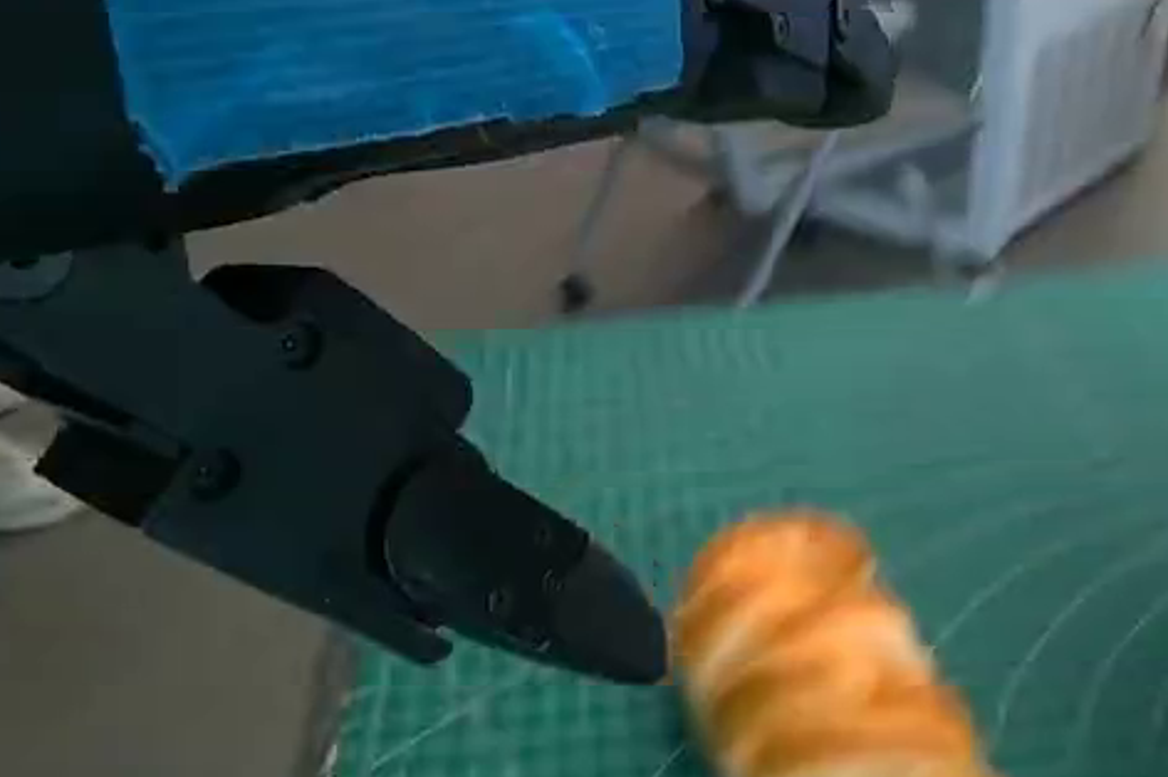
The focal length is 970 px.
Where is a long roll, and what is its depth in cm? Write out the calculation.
Pixel: (827, 694)
Edge pixels: (714, 771), (931, 656)
Apparent span = √((931 − 714)² + (771 − 656)²) = 246 px
Physical span ≈ 6.1 cm
Depth = focal length × physical span ÷ apparent span = 970 × 6.1 ÷ 246 = 24.1 cm
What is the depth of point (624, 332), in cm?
43.5
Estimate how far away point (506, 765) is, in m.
0.258
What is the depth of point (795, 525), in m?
0.273
